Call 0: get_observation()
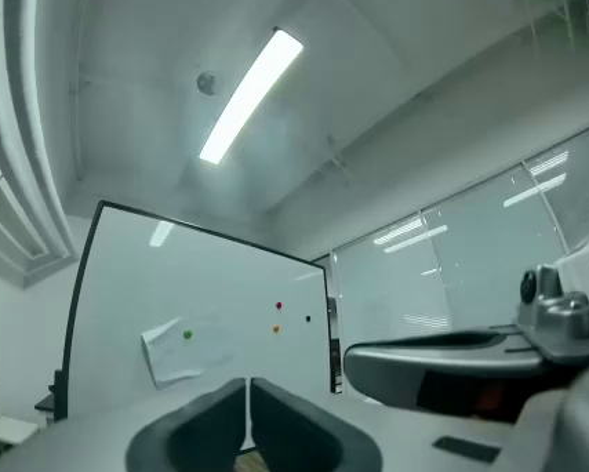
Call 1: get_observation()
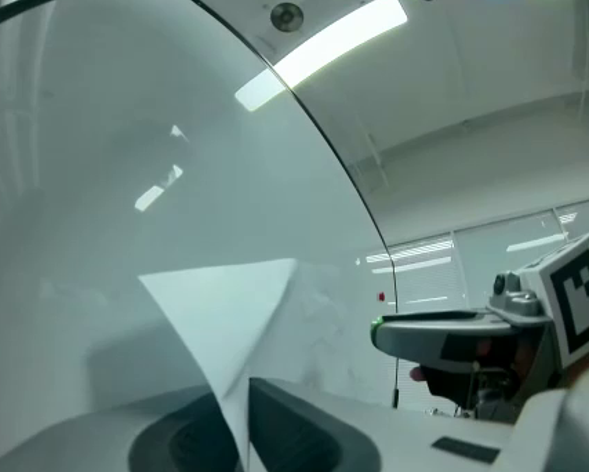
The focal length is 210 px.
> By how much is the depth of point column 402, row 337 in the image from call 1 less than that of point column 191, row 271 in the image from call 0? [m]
0.55
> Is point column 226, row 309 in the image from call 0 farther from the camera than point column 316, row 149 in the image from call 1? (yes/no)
Yes.
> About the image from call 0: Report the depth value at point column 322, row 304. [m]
1.15
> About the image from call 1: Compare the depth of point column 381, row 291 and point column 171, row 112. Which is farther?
point column 381, row 291
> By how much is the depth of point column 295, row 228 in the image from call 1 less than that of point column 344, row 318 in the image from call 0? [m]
2.07
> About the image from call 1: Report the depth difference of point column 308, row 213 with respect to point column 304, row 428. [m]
0.23
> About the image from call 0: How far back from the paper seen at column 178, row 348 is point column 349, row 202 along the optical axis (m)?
2.15
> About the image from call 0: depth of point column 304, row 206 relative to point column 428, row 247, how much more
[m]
1.34
